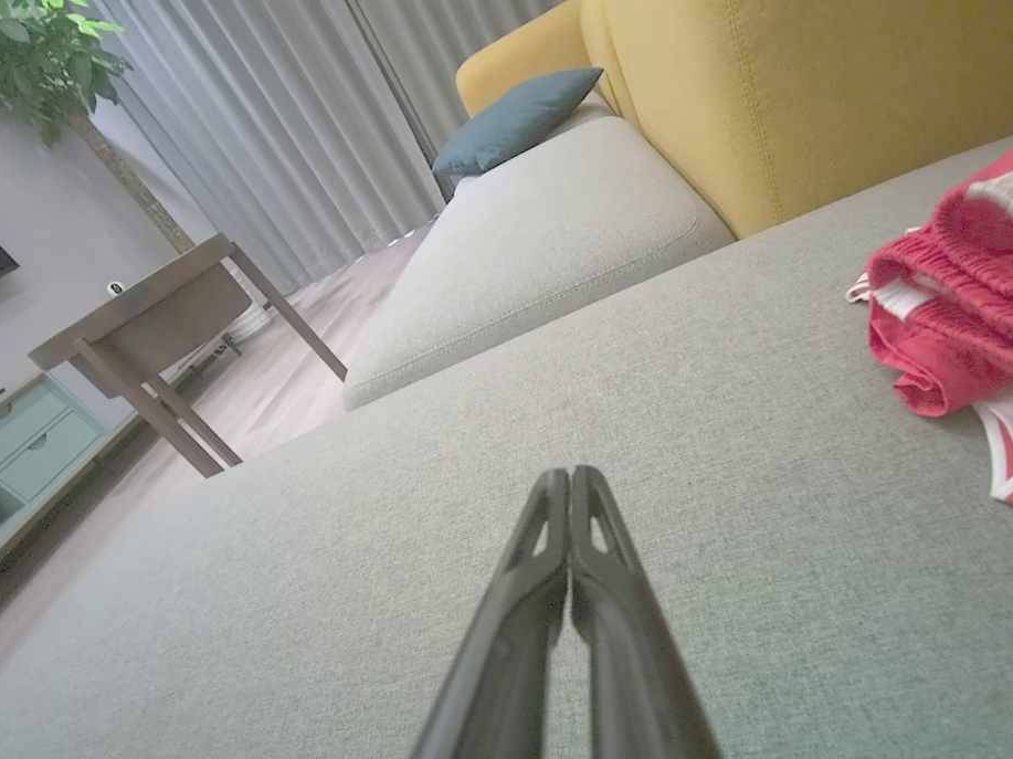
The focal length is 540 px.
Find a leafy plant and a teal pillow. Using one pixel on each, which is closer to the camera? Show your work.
Leafy plant: pixel (34, 54), depth ≈ 241.4 cm
Teal pillow: pixel (514, 122), depth ≈ 156.2 cm
Compare the depths: 156.2 < 241.4
Answer: teal pillow
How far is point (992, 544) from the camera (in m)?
0.176
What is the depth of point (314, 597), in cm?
31.0
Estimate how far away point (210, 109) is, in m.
3.299
